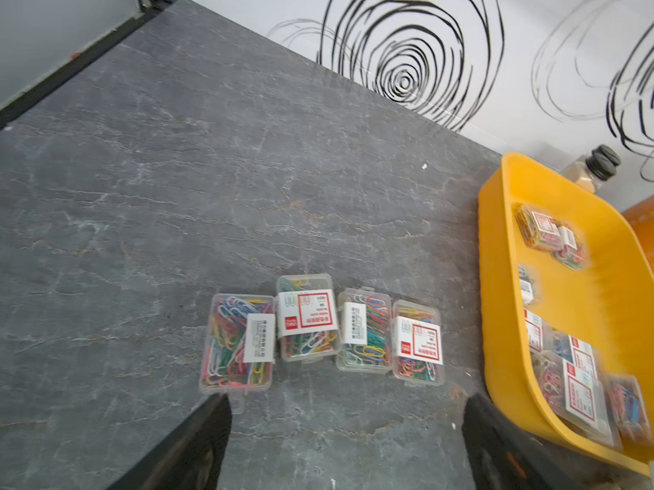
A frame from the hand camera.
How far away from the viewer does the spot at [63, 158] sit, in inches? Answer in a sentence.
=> The camera is separated from the spot at [63, 158] by 10.8 in.
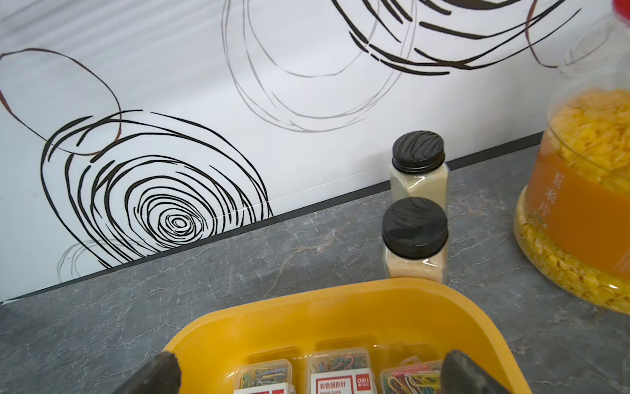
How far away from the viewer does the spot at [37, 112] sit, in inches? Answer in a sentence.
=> The camera is separated from the spot at [37, 112] by 12.1 in.
